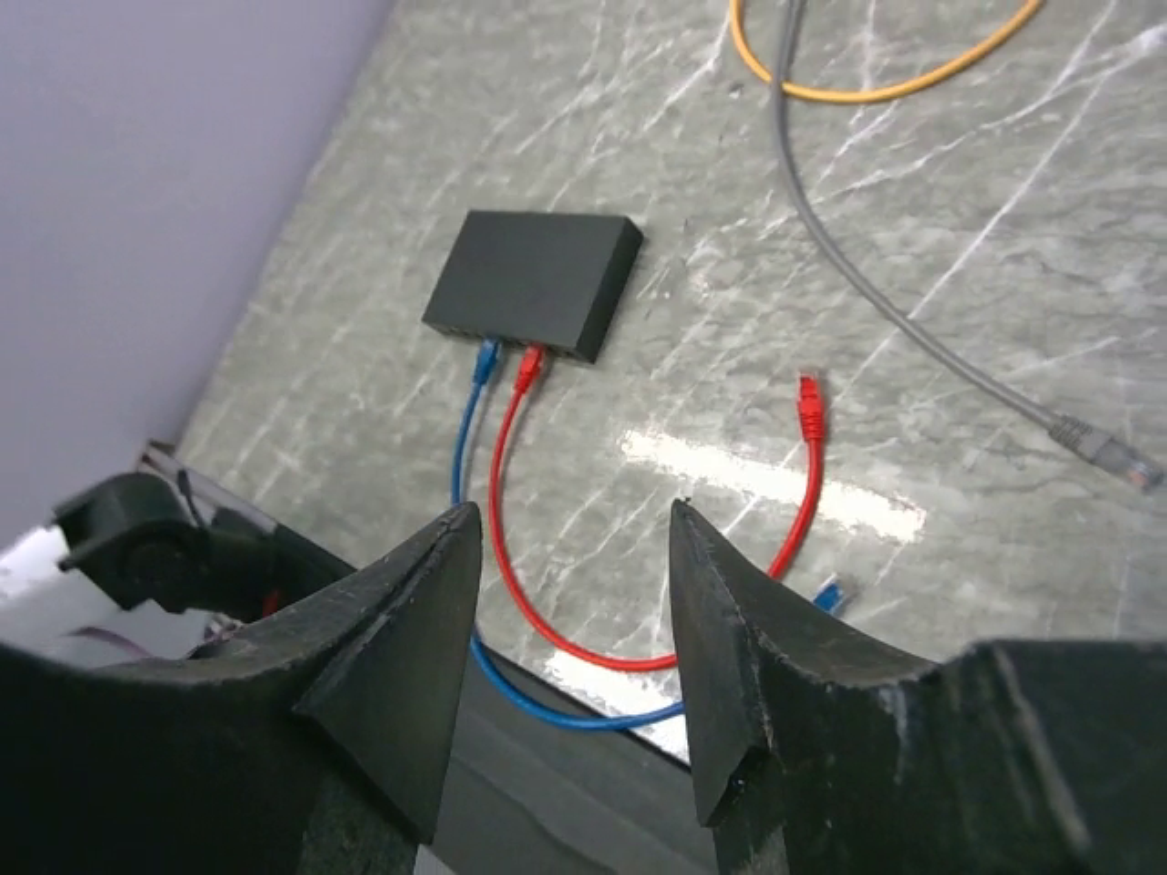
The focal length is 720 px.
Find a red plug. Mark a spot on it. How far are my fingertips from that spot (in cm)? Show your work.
Where the fingertips would meet: at (571, 522), depth ≈ 14.9 cm
Red plug: at (812, 409), depth ≈ 38.3 cm
Ahead = object depth - fingertip depth = 38.3 - 14.9 = 23.4 cm
Right of the fingertips ≈ 12.0 cm
Down from the fingertips ≈ -3.1 cm
Straight-line distance = sqrt(ahead^2 + right^2 + down^2) = sqrt(23.4^2 + 12.0^2 + (-3.1)^2) = 26.5 cm
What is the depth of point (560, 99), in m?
0.600
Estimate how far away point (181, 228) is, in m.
0.747
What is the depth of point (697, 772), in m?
0.108
